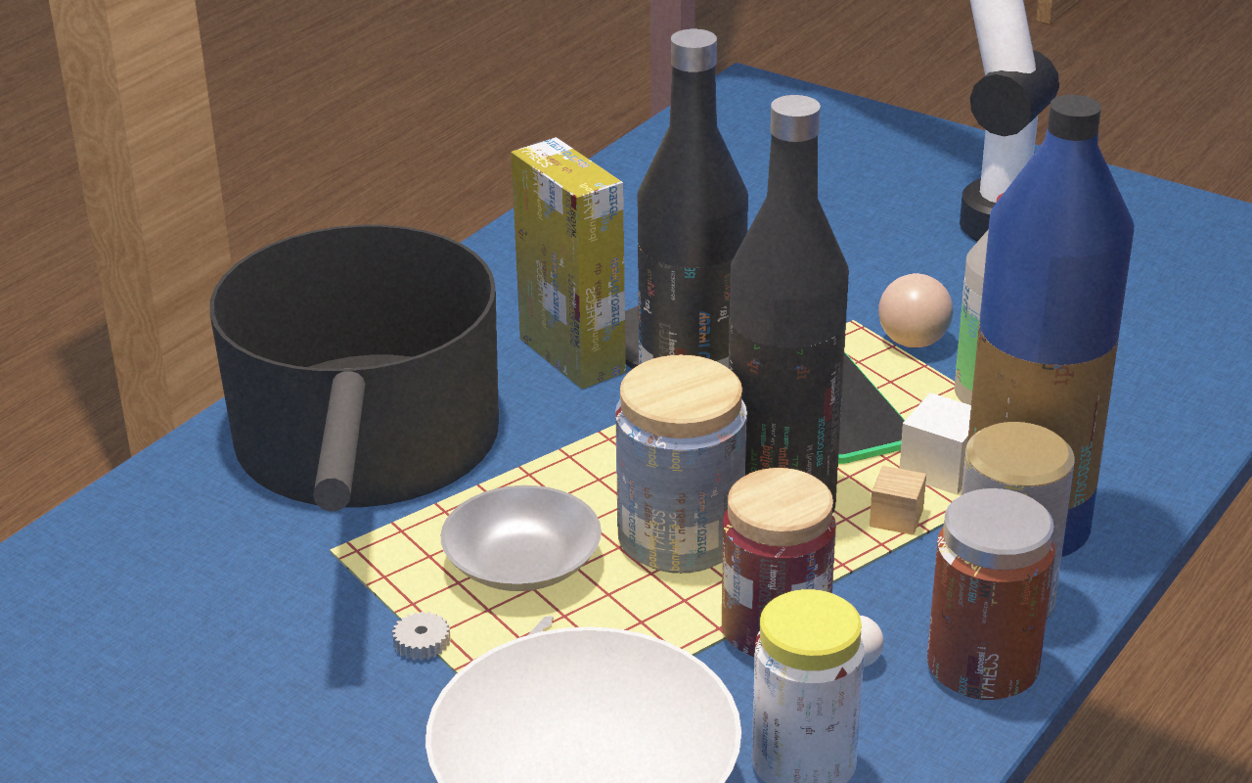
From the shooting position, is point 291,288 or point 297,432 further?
point 291,288

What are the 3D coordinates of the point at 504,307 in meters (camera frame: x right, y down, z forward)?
(-0.098, -0.067, 1.633)

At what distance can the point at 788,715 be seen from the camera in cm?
113.7

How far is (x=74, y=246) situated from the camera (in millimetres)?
3585

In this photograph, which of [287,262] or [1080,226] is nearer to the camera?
[1080,226]

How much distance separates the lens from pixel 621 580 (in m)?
1.339

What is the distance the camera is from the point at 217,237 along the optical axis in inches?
104.47

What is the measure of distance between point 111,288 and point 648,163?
3.458 ft

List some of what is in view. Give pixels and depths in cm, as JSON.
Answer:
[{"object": "gear", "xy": [422, 635], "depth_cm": 128.0}, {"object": "block", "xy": [937, 441], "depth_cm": 139.9}]

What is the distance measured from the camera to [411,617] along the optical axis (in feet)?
4.251

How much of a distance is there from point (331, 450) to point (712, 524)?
0.840 feet

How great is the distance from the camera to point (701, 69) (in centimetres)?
132.4

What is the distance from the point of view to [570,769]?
1187mm

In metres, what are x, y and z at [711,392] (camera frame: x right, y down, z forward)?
(0.055, 0.001, 1.299)

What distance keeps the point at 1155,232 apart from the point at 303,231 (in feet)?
7.087

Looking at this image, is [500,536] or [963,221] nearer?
[500,536]

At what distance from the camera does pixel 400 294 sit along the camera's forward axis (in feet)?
5.047

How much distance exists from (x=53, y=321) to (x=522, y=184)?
2.066 metres
